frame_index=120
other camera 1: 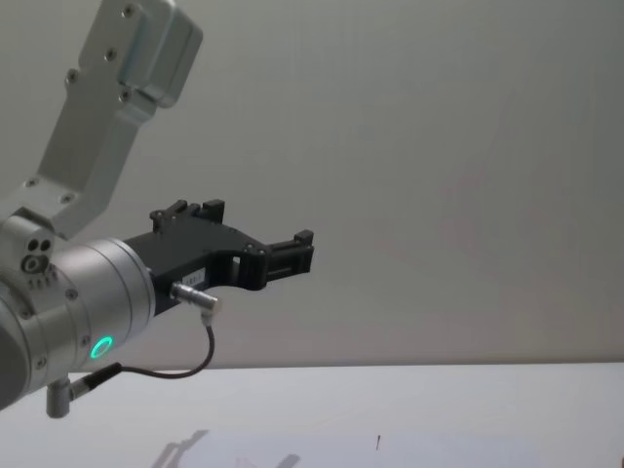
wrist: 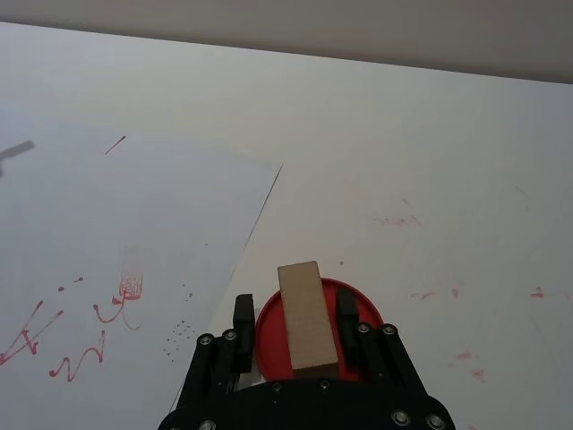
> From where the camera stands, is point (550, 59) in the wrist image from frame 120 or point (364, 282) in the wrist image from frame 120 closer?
point (364, 282) in the wrist image from frame 120
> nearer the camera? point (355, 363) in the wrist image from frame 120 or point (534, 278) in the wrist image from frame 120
point (355, 363) in the wrist image from frame 120
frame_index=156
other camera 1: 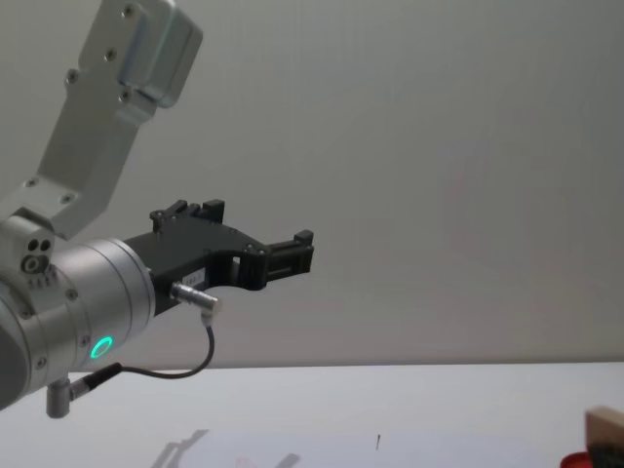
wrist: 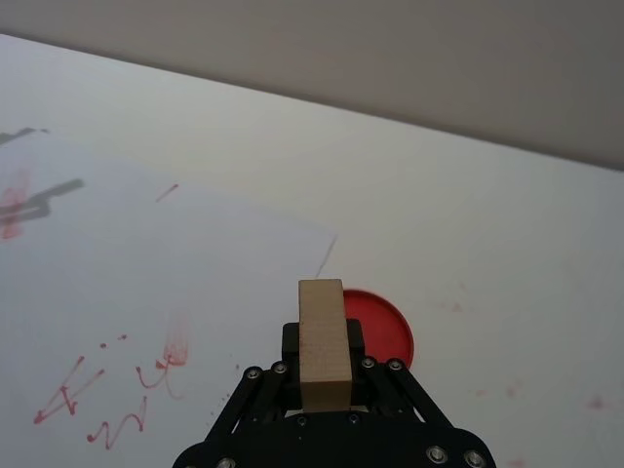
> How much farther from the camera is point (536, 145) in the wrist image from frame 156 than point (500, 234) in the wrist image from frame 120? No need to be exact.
5 inches
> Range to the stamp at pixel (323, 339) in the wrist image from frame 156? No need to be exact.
6 inches
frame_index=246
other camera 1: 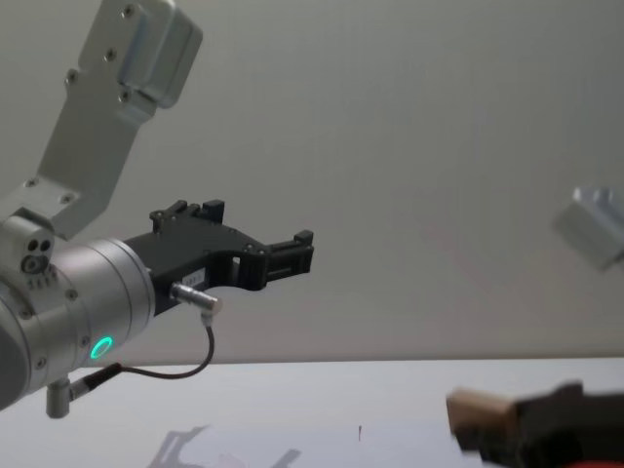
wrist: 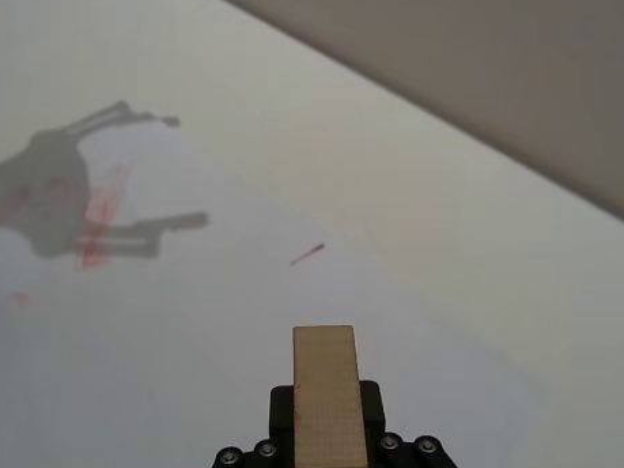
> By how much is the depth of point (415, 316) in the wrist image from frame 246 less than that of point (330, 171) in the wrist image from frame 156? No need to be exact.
2 inches
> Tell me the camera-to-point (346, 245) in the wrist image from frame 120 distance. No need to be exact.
8 inches
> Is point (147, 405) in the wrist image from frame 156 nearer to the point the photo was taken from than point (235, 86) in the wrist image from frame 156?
yep
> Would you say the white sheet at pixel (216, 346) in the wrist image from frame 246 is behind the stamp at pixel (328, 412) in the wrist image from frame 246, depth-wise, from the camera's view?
yep
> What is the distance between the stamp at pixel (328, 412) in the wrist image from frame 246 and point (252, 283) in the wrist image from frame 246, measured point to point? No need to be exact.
5 inches
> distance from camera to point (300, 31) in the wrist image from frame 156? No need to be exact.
13 inches
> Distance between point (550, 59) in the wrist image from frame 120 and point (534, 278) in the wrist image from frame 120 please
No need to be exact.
8 inches
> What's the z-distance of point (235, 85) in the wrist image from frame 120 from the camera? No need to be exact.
13 inches
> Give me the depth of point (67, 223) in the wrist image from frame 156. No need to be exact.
11 inches
